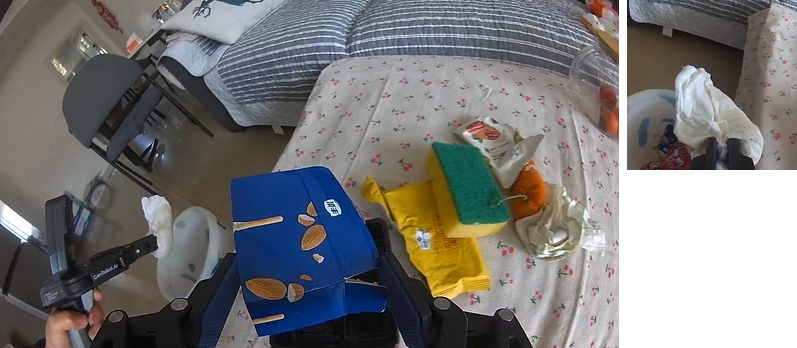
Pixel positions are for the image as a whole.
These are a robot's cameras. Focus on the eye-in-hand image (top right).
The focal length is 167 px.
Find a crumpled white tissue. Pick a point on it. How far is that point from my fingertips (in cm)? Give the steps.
Where the fingertips would meet: pixel (721, 144), depth ≈ 13.1 cm
Crumpled white tissue: pixel (707, 112), depth ≈ 12.0 cm
Ahead = object depth - fingertip depth = 12.0 - 13.1 = -1.1 cm
Right of the fingertips ≈ -1.0 cm
Down from the fingertips ≈ -2.7 cm
Distance = √(ahead² + right² + down²) = √((-1.1)² + (-1.0)² + (-2.7)²) = 3.1 cm
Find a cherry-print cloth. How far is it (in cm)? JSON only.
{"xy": [796, 82], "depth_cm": 27.9}
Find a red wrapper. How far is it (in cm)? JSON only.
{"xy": [667, 166], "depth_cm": 25.2}
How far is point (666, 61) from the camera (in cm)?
63.8
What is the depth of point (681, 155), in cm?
23.6
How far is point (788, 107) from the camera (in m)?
0.254
